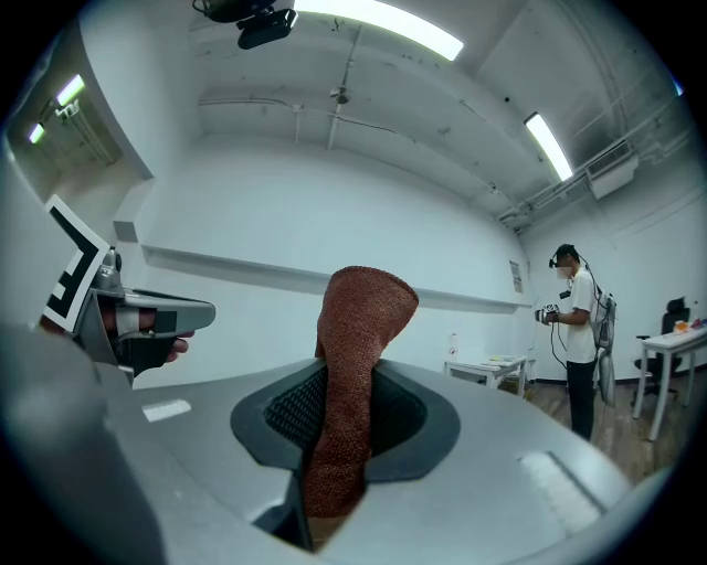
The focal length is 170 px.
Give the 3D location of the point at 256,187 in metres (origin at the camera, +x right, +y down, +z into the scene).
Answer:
(-0.903, -0.842, 1.309)

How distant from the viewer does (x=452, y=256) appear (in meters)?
1.73

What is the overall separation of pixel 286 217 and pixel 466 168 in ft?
7.33

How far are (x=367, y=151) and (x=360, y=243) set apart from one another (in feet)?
4.18

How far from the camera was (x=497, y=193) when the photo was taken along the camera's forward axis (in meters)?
1.81

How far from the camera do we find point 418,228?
5.535ft

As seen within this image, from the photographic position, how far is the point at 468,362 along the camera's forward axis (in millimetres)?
1359

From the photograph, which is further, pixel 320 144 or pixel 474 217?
pixel 474 217

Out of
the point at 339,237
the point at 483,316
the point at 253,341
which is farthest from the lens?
the point at 483,316

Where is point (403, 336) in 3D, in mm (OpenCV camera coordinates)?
(450, 532, 1435)

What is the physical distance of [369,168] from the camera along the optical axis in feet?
5.77

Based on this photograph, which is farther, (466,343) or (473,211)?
(473,211)

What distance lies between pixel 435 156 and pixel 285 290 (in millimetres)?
2264

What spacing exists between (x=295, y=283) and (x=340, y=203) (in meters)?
0.85

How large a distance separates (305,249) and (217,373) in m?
1.17

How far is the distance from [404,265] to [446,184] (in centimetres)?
159.0

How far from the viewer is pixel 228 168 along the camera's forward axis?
127.4 centimetres

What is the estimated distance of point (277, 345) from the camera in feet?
3.67

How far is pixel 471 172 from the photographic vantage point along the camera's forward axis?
1.68m

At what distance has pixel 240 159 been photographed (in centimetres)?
133.5

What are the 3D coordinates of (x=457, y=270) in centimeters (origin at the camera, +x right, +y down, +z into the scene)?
(116.8, -7.5, 170.2)

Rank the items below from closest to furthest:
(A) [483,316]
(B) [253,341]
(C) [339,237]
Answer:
(B) [253,341] → (C) [339,237] → (A) [483,316]

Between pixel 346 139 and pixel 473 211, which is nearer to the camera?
pixel 346 139
